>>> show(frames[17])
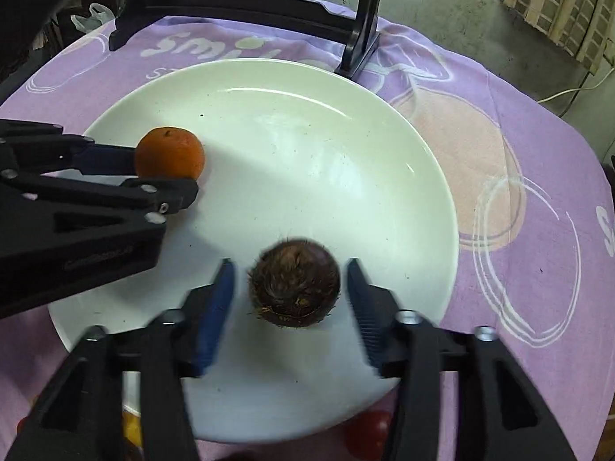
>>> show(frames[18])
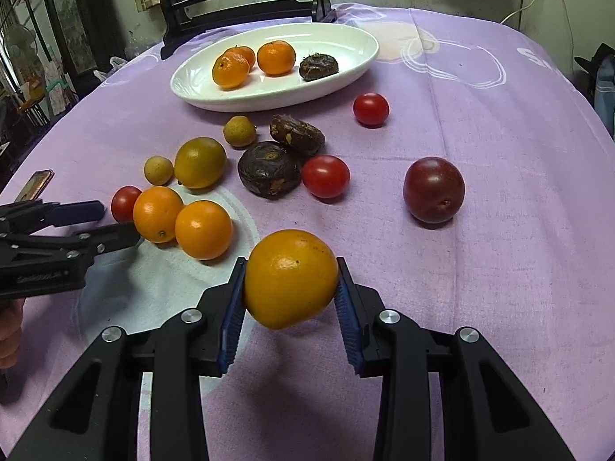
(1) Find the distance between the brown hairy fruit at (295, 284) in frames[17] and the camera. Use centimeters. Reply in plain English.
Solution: Approximately 10.7 cm.
